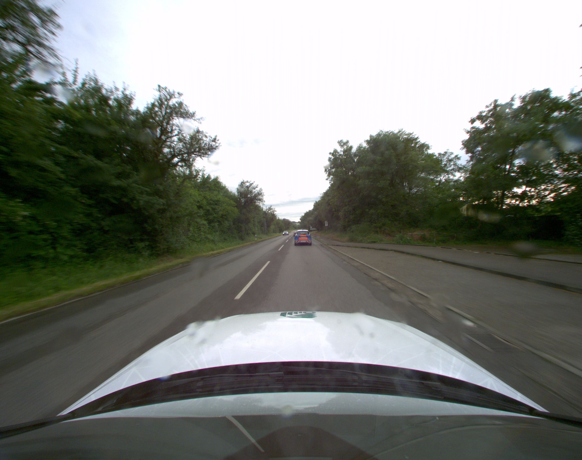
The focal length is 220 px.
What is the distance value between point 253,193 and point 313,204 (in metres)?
29.8

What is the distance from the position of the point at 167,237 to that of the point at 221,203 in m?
14.3

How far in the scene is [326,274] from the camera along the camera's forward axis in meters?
7.40

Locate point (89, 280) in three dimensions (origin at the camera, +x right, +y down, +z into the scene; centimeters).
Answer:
(-747, 186, 791)

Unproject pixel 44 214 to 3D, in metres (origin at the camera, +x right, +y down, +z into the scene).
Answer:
(-9.90, -0.55, 8.60)

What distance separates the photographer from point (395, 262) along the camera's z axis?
364 inches

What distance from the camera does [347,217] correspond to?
27711 mm

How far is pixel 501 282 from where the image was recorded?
5.62 metres

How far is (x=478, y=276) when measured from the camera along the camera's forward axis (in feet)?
20.8

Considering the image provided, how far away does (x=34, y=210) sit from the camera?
27.0 ft

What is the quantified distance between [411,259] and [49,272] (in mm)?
14059

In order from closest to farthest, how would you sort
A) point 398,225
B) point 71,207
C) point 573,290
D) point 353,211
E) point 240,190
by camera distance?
point 573,290, point 71,207, point 398,225, point 353,211, point 240,190

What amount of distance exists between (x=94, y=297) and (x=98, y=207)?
737cm

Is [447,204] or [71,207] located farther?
[447,204]

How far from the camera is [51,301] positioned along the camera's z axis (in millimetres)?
5113

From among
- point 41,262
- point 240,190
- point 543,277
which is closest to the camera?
point 543,277

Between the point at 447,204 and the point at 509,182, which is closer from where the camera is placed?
the point at 509,182

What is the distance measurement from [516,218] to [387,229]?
942 centimetres

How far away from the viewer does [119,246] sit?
471 inches

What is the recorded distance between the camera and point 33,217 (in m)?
8.39

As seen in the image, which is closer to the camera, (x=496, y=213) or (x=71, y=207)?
(x=71, y=207)

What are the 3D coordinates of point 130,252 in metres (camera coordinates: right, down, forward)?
(-9.19, 1.33, 12.18)

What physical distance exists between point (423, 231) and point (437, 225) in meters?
2.71
